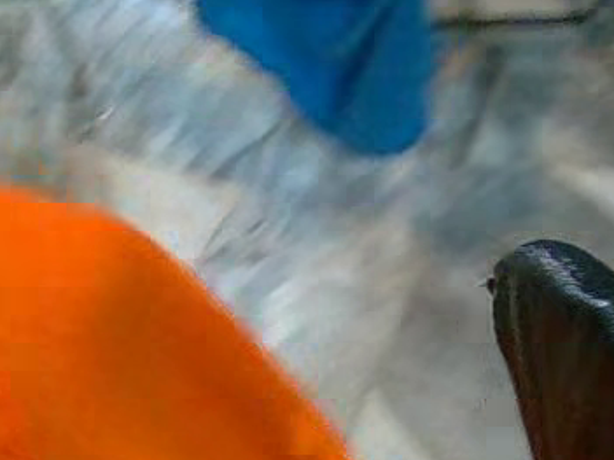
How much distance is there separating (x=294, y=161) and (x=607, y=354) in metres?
1.032

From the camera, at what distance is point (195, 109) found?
118.9cm

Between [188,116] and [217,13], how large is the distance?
28.3cm

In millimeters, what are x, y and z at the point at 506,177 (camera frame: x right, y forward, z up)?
(286, 1046, 75)

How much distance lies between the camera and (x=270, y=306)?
934 mm

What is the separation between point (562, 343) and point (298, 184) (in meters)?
0.988

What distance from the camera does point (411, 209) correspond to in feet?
3.350

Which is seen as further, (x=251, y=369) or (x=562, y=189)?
(x=562, y=189)

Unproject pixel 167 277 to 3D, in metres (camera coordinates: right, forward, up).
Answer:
(-0.026, 0.130, -0.009)

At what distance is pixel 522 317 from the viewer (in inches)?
3.62

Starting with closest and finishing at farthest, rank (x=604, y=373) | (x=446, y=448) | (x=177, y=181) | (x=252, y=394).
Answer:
1. (x=604, y=373)
2. (x=252, y=394)
3. (x=446, y=448)
4. (x=177, y=181)

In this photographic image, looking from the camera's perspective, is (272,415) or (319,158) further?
(319,158)

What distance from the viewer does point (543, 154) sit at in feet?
3.502

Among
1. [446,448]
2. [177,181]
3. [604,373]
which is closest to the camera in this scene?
[604,373]

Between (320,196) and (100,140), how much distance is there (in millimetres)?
388

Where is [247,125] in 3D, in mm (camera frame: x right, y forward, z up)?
(-98, 1156, 171)

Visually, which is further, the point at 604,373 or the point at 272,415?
the point at 272,415

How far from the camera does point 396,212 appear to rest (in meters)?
1.018

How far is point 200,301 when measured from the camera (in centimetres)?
13.9

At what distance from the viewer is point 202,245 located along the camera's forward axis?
100.3 centimetres

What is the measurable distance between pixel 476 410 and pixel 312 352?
0.682 ft

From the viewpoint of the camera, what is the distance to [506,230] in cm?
98.7

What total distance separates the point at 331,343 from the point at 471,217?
0.903ft
